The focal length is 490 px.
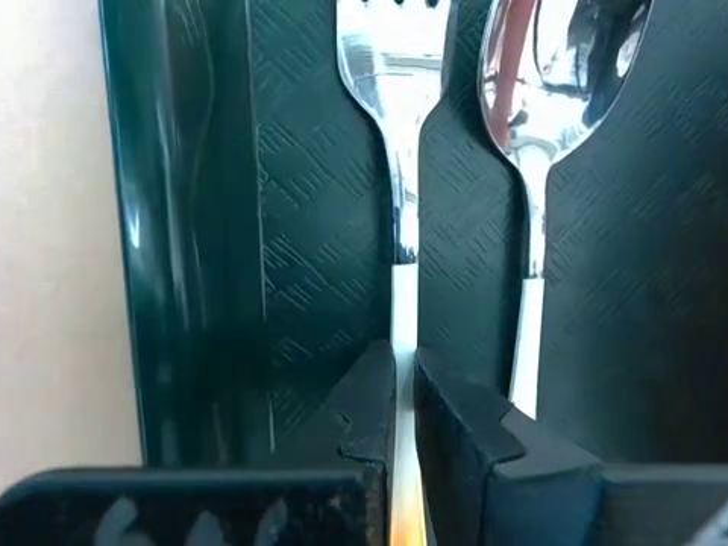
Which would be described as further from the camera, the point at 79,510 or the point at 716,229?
the point at 716,229

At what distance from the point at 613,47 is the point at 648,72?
0.040 ft

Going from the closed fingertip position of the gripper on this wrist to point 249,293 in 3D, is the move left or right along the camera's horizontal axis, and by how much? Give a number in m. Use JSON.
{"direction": "left", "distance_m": 0.034}

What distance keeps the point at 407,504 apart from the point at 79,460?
82 mm

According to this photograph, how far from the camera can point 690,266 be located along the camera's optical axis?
4.77 inches

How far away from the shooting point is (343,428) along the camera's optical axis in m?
0.066

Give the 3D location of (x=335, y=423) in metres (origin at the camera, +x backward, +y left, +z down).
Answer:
(-0.068, 0.004, 0.021)

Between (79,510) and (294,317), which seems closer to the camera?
(79,510)

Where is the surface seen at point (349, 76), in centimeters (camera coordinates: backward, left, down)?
(-10.4, 0.3, -4.2)

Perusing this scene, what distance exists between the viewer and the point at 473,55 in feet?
0.354

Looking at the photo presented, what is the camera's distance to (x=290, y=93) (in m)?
0.105

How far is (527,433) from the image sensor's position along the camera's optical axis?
0.066 meters

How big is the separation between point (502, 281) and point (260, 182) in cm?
6.0

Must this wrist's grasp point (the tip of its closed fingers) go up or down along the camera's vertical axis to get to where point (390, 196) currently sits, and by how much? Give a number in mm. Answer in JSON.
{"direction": "up", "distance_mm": 37}

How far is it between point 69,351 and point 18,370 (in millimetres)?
13

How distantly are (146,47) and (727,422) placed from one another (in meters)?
0.167

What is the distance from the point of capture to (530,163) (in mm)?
109

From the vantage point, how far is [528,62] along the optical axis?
4.14 inches

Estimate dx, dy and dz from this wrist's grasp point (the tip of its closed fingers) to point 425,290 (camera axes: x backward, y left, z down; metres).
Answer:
(-0.006, -0.006, -0.016)

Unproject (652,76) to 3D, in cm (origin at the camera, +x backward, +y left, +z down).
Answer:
(-11.2, -6.6, -4.5)

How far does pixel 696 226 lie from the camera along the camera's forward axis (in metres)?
0.120

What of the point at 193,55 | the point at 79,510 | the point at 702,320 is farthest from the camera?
the point at 702,320

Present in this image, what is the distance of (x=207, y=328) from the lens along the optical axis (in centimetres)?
11.0

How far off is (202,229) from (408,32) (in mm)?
61

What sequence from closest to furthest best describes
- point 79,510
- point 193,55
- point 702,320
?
1. point 79,510
2. point 193,55
3. point 702,320

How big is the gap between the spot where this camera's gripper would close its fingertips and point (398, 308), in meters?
0.012
